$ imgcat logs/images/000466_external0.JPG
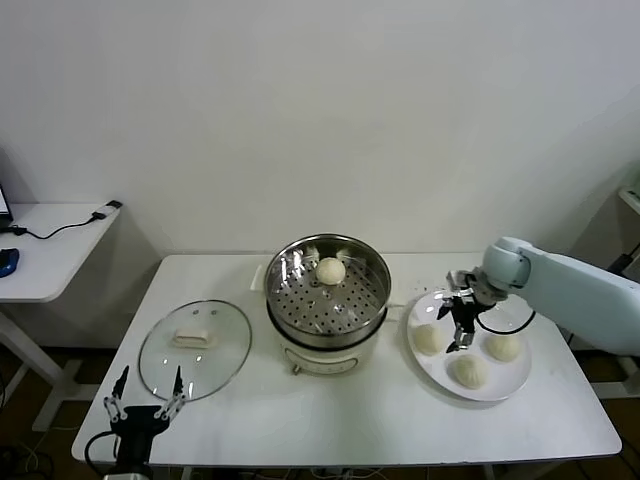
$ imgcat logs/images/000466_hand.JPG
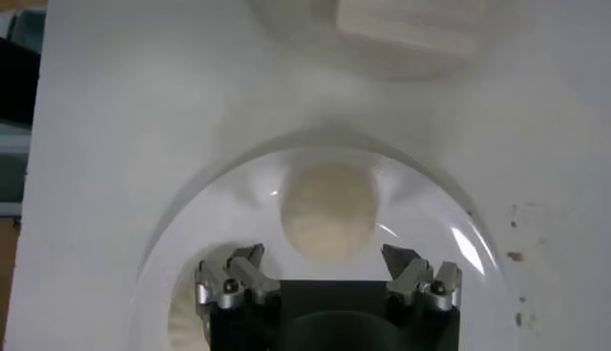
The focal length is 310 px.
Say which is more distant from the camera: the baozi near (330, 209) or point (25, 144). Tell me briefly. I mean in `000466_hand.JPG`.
Looks like point (25, 144).

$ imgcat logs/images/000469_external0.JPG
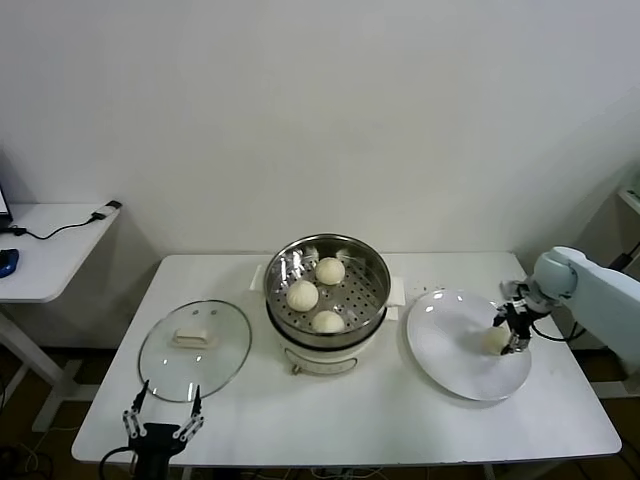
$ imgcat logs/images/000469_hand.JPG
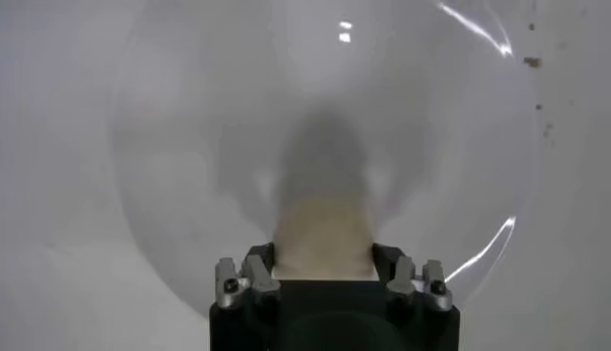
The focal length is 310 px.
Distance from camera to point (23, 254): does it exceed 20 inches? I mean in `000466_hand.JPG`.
Nope.

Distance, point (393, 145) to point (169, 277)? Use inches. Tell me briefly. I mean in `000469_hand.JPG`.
approx 8.1 inches

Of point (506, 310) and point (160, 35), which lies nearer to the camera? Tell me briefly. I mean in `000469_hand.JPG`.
Point (160, 35).

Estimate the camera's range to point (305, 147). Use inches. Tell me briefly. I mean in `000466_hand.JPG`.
10.3 inches, roughly.

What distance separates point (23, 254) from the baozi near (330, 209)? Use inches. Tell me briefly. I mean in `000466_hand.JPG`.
Looks like 10.6 inches.

